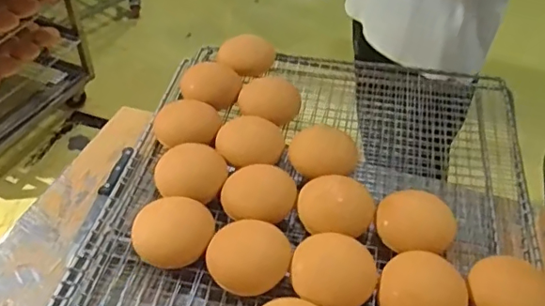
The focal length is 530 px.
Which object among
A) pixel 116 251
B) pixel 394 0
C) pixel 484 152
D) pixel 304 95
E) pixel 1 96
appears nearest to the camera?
pixel 116 251

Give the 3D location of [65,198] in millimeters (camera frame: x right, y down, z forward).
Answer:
(-299, 66, 773)

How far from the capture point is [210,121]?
0.800 meters

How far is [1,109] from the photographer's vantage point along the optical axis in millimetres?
1833

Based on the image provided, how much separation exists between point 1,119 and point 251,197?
1.480 m

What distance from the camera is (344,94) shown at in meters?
0.925

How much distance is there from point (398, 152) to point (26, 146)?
1657mm

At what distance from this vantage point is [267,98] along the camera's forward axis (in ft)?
2.783

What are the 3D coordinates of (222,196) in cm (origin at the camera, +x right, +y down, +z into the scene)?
(-6.7, 5.8, 71.3)

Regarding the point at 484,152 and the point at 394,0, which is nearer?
the point at 484,152

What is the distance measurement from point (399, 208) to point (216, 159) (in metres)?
0.255

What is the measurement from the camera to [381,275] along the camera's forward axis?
2.028 feet

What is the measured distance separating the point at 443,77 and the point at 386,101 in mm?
122

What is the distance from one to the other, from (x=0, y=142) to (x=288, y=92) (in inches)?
57.01

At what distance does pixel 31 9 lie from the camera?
68.29 inches

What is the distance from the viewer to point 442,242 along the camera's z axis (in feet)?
2.171

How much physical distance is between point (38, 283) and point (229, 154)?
11.81 inches

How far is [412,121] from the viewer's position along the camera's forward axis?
87.2cm

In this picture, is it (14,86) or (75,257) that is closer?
(75,257)

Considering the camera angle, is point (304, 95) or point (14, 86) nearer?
point (304, 95)

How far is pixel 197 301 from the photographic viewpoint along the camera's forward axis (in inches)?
24.97

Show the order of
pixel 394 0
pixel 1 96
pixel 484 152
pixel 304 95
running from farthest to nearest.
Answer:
pixel 1 96
pixel 394 0
pixel 304 95
pixel 484 152

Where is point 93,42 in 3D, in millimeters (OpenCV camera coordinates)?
(-906, -559, 2707)
